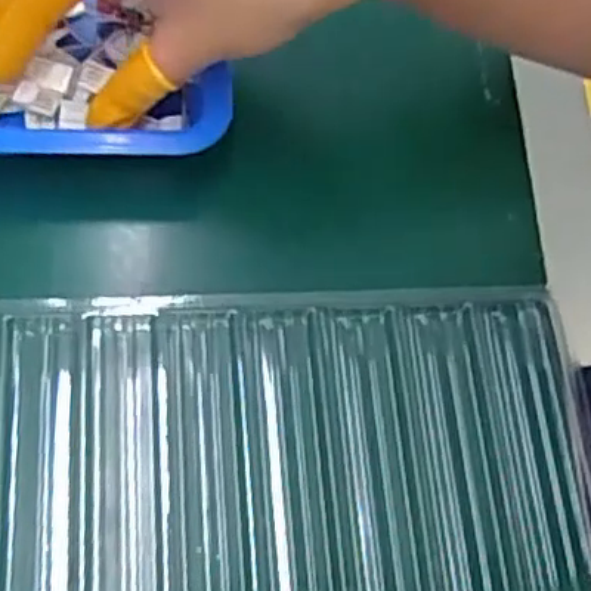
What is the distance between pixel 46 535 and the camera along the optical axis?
0.290 m

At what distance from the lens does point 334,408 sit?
32.7 centimetres

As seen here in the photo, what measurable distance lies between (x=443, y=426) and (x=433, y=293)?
0.164 ft

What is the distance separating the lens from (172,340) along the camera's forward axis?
1.060 feet

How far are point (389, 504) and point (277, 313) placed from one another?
78 millimetres

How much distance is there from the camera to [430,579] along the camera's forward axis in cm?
30.7

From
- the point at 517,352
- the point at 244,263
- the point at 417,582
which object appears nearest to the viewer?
the point at 417,582

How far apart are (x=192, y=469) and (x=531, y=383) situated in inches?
4.92

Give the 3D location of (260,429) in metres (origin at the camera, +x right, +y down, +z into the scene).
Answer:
(-0.012, 0.047, 0.320)

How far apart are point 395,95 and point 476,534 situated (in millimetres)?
187

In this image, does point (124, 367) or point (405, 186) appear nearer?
point (124, 367)

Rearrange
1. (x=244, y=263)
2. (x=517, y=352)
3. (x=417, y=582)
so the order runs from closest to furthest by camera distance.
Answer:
(x=417, y=582) → (x=517, y=352) → (x=244, y=263)

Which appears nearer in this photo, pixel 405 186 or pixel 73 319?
pixel 73 319

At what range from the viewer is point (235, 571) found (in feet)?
0.979

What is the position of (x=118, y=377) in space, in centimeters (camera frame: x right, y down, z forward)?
(-6.2, 2.9, 31.6)

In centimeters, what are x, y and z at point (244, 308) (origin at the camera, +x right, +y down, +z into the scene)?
(-1.9, 0.5, 33.2)

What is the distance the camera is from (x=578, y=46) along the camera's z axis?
358 mm

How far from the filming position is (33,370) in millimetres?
311

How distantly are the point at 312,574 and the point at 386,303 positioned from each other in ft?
0.331

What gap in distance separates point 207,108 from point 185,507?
14.9cm

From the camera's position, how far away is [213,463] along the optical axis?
314 millimetres

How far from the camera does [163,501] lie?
30.4 centimetres

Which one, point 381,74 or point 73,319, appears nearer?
point 73,319
